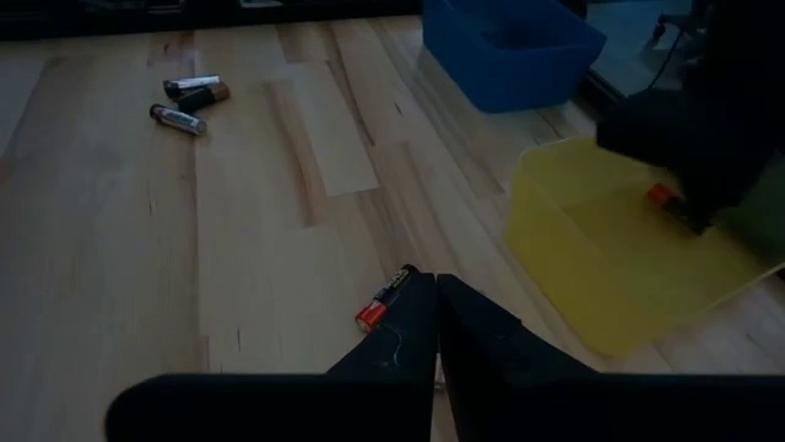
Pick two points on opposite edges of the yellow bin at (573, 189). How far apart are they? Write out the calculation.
Actual size ≈ 15.3 cm
Opposite edges: (517, 165), (693, 316)
Size in the image = sqrt((693 - 517)^2 + (316 - 165)^2) = 232 px
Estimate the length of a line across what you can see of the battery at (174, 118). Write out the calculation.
Actual size ≈ 5.2 cm
Opposite edges: (149, 110), (205, 129)
Size in the image = sqrt((205 - 149)^2 + (129 - 110)^2) = 59 px
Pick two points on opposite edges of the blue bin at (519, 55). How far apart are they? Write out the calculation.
Actual size ≈ 16.4 cm
Opposite edges: (434, 56), (596, 56)
Size in the image = 596 - 434 = 162 px
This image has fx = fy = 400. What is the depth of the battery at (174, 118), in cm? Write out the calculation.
Distance = focal length * actual size / size in the image = 400 * 5.2 / 59 = 35.3 cm
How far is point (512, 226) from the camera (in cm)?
27.1
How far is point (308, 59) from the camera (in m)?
0.433
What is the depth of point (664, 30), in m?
2.473
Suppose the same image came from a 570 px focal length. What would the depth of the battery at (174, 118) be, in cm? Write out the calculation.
Distance = focal length * actual size / size in the image = 570 * 5.2 / 59 = 50.2 cm
